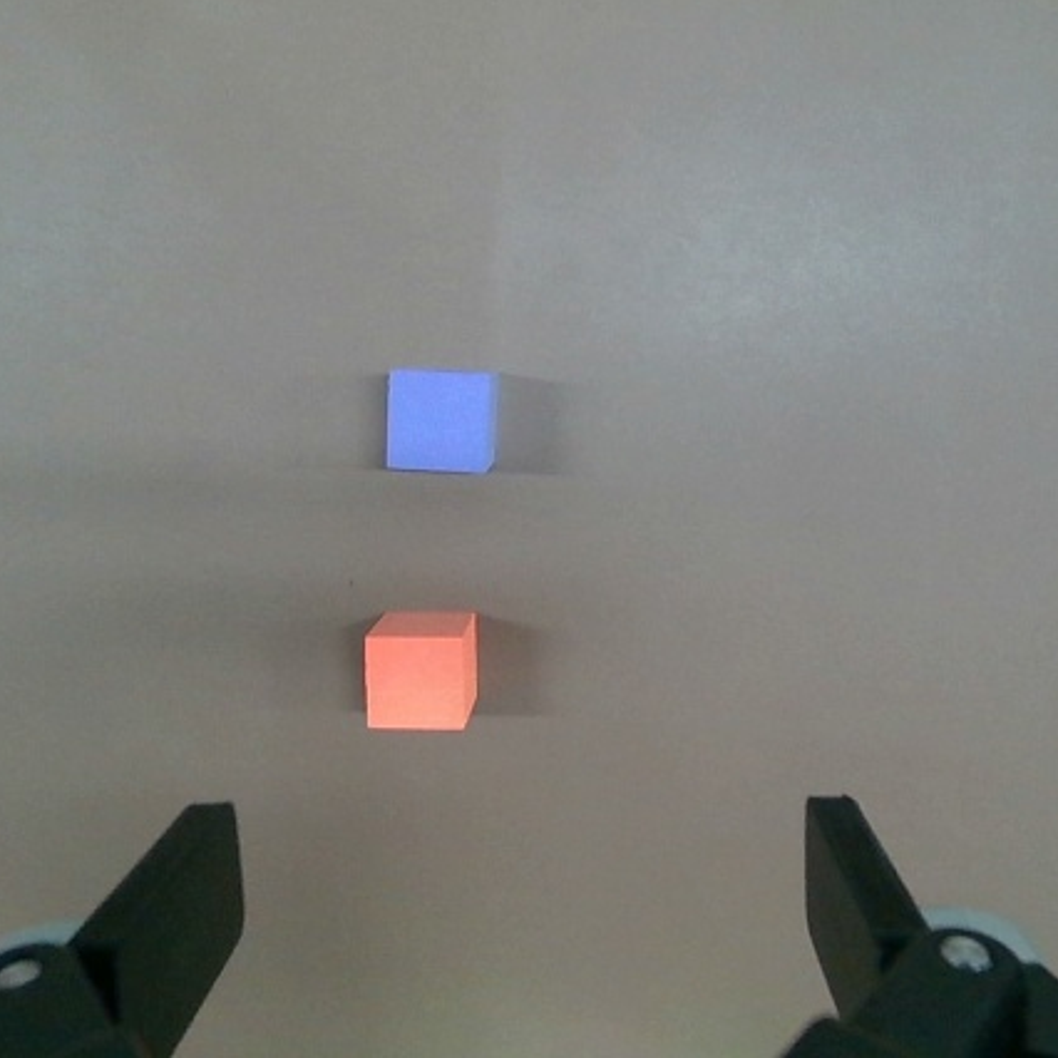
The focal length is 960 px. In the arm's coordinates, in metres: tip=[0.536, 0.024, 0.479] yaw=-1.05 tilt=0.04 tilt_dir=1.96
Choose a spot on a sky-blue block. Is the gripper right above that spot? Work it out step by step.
Sky-blue block: pixel (440, 411)
Going straight down, the gripper lands at: (595, 475)
Offset right in the picture: about -0.090 m
Offset up in the picture: about 0.047 m
Picture right, in the arm's axes = (cos(yaw), sin(yaw)) = (cos(-1.05), sin(-1.05)) = (0.498, -0.867)
Picture up, in the arm's axes = (-sin(yaw), cos(yaw)) = (0.867, 0.498)
Move = offset right * picture right + offset up * picture up = -0.090 * (0.498, -0.867) + 0.047 * (0.867, 0.498) = (-0.004, 0.101) m
New position = tip + move = (0.536, 0.024) + (-0.004, 0.101) = (0.532, 0.125) m
Length of the move = sqrt((-0.004)^2 + 0.101^2) = 0.101 m
Lined up (within 0.02 m)? 0.101 >= 0.02, so no
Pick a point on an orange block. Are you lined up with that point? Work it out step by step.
Orange block: pixel (418, 649)
Going straight down, the gripper lands at: (595, 475)
Offset right in the picture: about -0.110 m
Offset up in the picture: about -0.101 m
Picture right, in the arm's axes = (cos(yaw), sin(yaw)) = (cos(-1.05), sin(-1.05)) = (0.498, -0.867)
Picture up, in the arm's axes = (-sin(yaw), cos(yaw)) = (0.867, 0.498)
Move = offset right * picture right + offset up * picture up = -0.110 * (0.498, -0.867) + (-0.101) * (0.867, 0.498) = (-0.142, 0.045) m
New position = tip + move = (0.536, 0.024) + (-0.142, 0.045) = (0.394, 0.069) m
Length of the move = sqrt((-0.142)^2 + 0.045^2) = 0.149 m
Lined up (within 0.02 m)? 0.149 >= 0.02, so no
